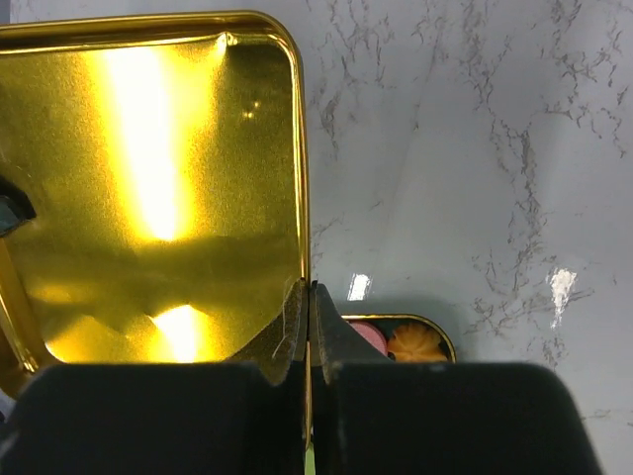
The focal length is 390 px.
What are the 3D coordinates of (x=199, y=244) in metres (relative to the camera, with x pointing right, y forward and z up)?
(-0.054, 0.180, -0.003)

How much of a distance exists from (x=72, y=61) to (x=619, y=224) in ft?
1.000

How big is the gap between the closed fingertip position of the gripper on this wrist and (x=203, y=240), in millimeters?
61

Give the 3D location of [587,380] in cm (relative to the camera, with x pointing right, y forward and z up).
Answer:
(18.0, 25.2, -9.3)

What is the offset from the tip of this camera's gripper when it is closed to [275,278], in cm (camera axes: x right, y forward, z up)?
(-1.6, 3.0, 0.2)

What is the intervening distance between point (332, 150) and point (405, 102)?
0.068m

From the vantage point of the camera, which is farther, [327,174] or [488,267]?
[327,174]

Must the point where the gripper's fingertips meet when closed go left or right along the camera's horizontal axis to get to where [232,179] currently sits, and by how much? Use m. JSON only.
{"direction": "left", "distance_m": 0.034}

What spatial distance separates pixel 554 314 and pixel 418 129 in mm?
158

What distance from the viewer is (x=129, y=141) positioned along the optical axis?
6.62 inches

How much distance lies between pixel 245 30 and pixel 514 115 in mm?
192

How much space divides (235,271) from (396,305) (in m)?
0.167

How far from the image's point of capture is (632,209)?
9.09 inches

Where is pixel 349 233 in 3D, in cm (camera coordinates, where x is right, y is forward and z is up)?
(2.9, 32.0, 0.4)

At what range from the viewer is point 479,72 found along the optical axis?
0.859ft

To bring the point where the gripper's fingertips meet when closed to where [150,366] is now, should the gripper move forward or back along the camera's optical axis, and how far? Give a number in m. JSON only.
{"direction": "back", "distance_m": 0.115}

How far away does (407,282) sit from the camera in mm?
302

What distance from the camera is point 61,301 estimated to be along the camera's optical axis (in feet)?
0.655

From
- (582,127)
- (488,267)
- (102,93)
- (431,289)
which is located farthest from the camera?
(431,289)

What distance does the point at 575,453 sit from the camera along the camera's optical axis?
1.15 inches

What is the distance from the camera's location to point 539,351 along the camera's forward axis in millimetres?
263

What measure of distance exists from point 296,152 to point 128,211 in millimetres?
85

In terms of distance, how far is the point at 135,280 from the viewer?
0.190 metres

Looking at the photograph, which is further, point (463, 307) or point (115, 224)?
point (463, 307)

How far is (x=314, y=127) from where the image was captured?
1.068 feet

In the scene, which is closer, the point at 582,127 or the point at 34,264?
the point at 34,264

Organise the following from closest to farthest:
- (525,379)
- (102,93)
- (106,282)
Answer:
(525,379), (102,93), (106,282)
